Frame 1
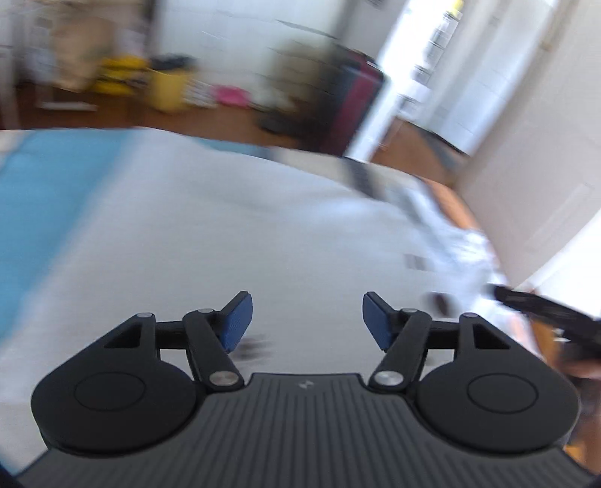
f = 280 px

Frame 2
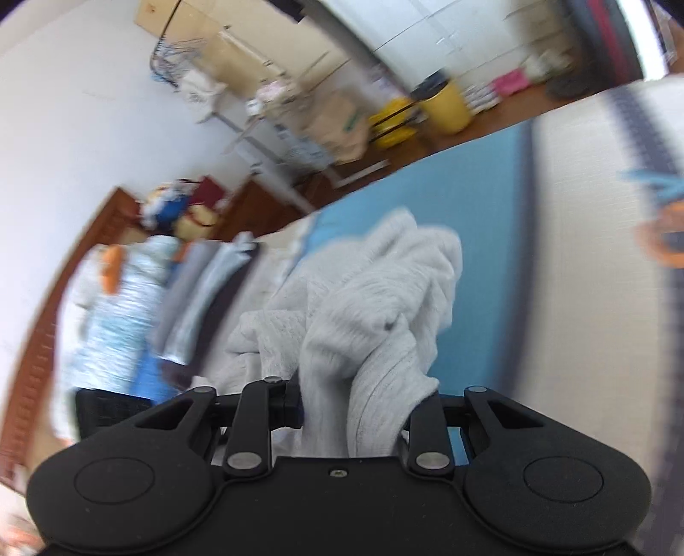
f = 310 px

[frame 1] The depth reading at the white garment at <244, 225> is 0.32 m.
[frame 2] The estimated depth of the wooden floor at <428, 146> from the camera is 1.37 m.
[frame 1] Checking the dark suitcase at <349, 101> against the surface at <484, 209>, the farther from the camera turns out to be the surface at <484, 209>.
